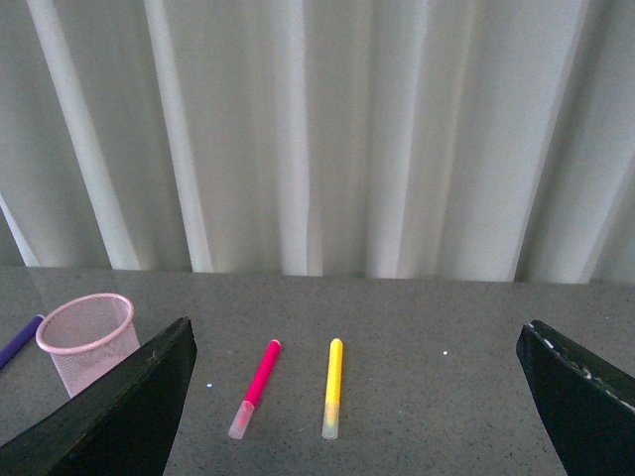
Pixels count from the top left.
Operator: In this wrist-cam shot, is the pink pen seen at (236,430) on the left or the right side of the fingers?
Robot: Left
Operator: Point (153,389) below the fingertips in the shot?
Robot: Yes
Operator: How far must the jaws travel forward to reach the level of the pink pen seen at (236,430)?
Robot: 17.2 centimeters
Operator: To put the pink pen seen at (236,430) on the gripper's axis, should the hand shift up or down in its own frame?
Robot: Down
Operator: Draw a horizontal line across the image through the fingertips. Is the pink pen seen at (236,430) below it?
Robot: Yes
